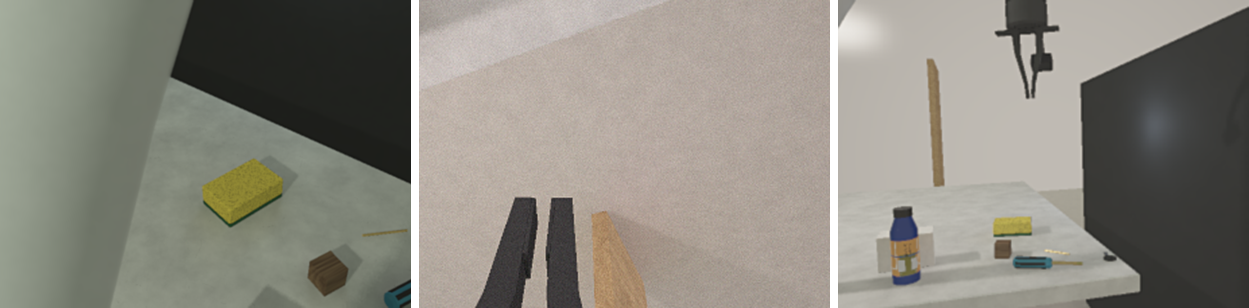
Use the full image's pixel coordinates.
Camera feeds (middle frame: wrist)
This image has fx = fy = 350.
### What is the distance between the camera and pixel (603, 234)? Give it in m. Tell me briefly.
From the lens, pixel (603, 234) is about 1.463 m away.

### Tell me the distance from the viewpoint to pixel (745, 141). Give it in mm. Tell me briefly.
Along the camera's viewing axis, pixel (745, 141) is 1370 mm out.

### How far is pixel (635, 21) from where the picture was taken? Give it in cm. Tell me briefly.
In this image, the depth of pixel (635, 21) is roughly 100.2 cm.

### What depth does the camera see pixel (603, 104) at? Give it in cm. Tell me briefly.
Pixel (603, 104) lies at roughly 118.7 cm from the camera.

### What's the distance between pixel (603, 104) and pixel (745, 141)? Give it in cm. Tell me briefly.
Measured in 3D, the distance from pixel (603, 104) to pixel (745, 141) is 56.1 cm.

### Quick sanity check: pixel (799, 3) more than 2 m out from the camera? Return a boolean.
false

